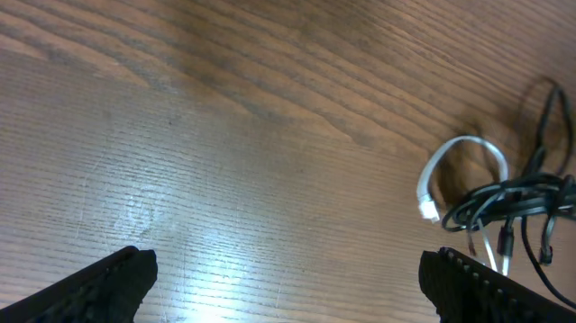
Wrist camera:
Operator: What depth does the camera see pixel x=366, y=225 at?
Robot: about 27.4 centimetres
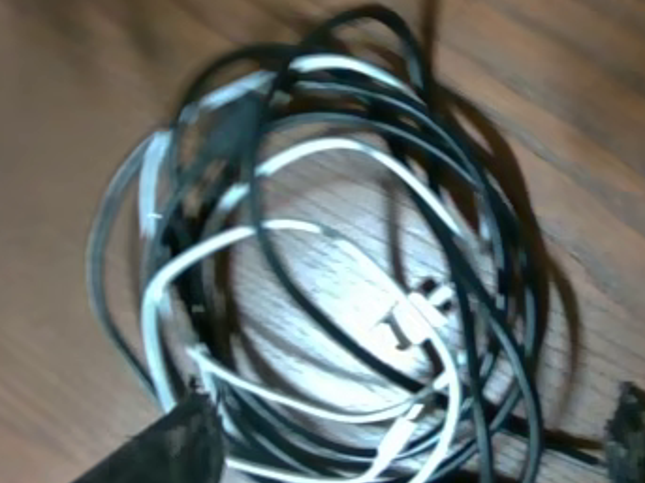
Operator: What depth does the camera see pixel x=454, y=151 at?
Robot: about 17.2 centimetres
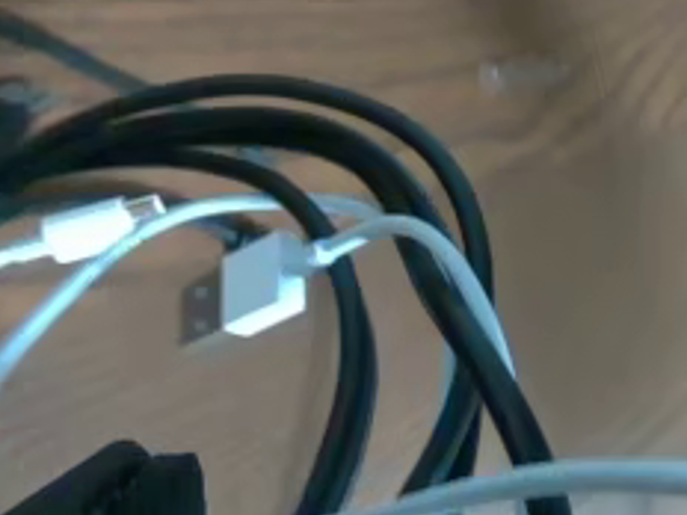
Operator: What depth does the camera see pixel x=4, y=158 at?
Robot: about 26.5 centimetres
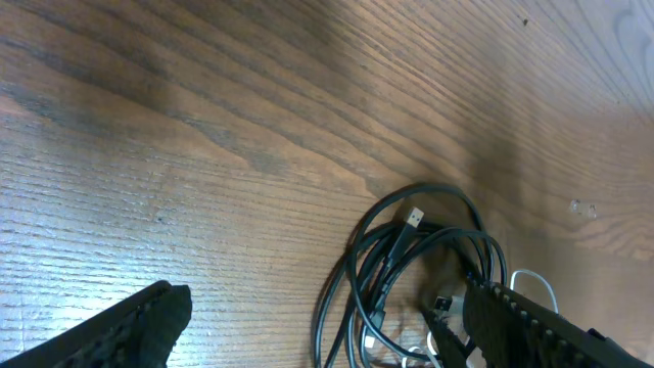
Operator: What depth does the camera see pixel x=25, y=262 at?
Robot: about 13.4 centimetres
